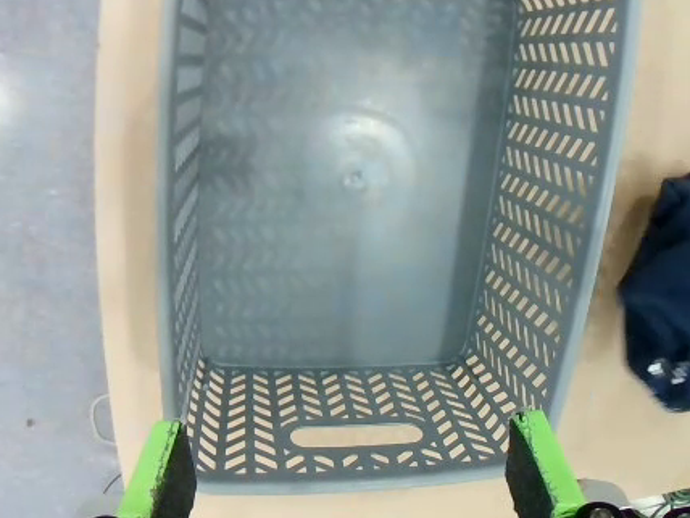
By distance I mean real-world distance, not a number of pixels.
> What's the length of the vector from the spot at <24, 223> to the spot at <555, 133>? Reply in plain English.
It's about 1207 millimetres.
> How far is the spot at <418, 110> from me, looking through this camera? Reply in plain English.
Maybe 370 millimetres.
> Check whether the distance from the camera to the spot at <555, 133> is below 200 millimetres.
No
